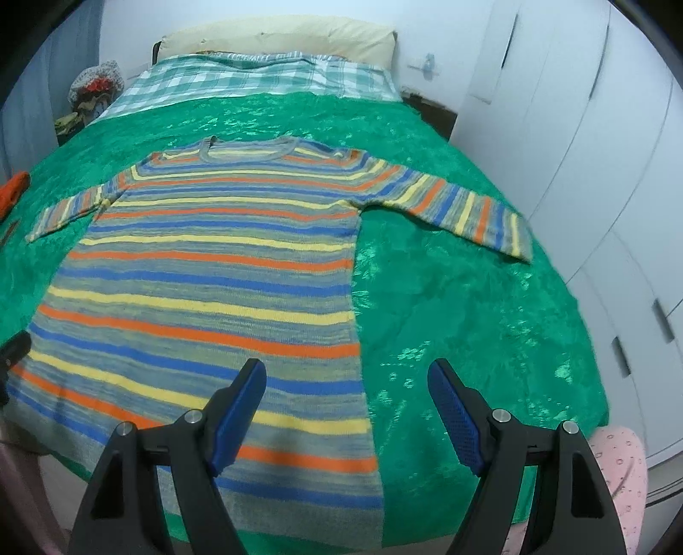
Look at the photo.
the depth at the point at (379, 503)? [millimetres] 122
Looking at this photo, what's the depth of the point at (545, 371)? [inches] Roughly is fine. 7
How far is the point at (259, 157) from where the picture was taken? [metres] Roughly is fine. 0.37
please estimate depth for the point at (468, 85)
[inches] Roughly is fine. 54
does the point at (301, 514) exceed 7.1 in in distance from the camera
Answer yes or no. No
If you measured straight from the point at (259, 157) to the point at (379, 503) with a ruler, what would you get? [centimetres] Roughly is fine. 45
